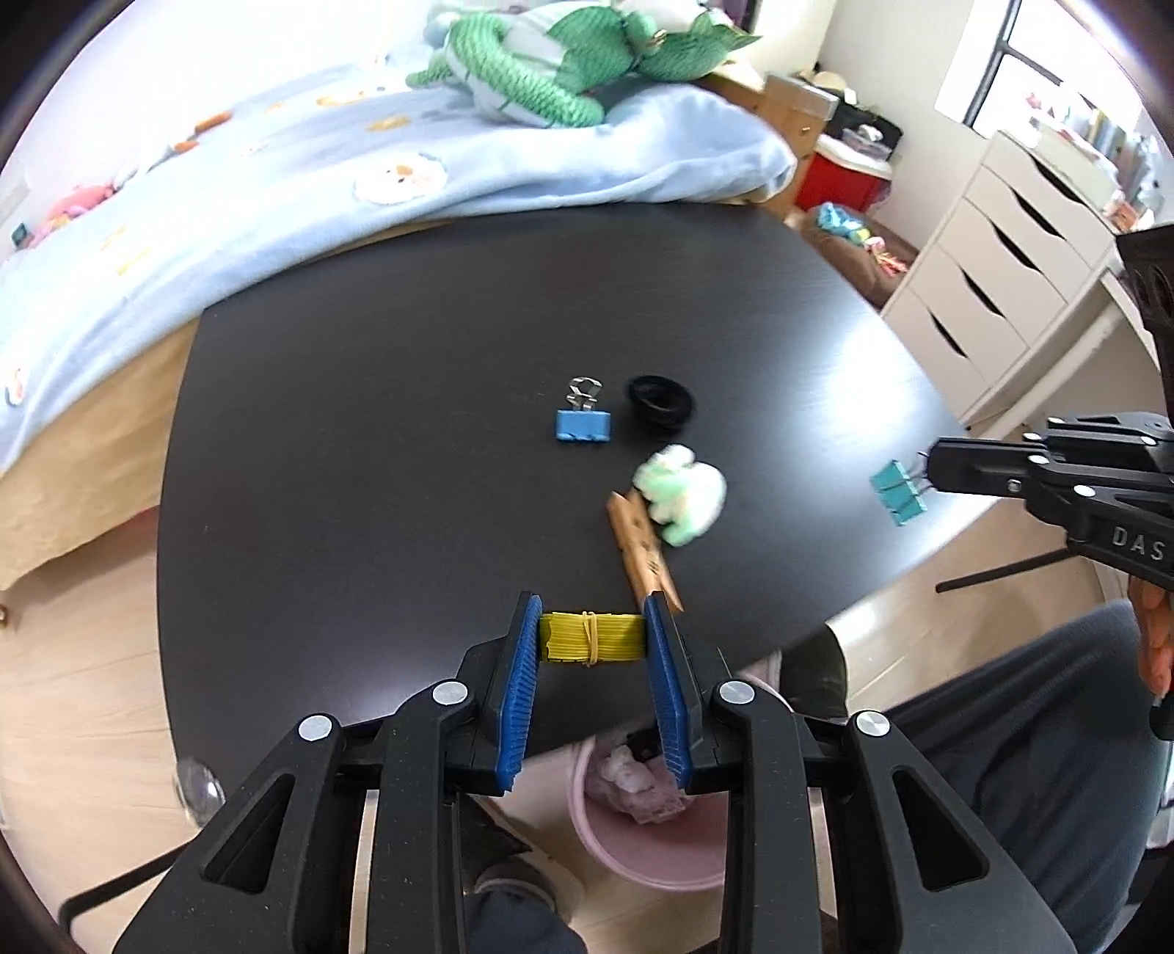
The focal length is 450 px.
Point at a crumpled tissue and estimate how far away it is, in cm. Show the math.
Position in the image: (679, 494)
Edge pixels: (661, 450), (705, 531)
Apparent size = sqrt((705 - 661)**2 + (531 - 450)**2) = 92 px
True size ~ 4.3 cm
Distance = focal length * true size / apparent size = 450 * 4.3 / 92 = 21.0 cm
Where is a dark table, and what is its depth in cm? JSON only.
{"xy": [367, 456], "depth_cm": 21.9}
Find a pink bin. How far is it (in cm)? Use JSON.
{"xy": [646, 837], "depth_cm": 39.0}
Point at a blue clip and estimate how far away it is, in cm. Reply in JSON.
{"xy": [582, 424], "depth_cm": 23.3}
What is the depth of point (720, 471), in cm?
23.7
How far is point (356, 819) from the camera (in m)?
0.059
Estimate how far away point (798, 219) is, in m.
1.188
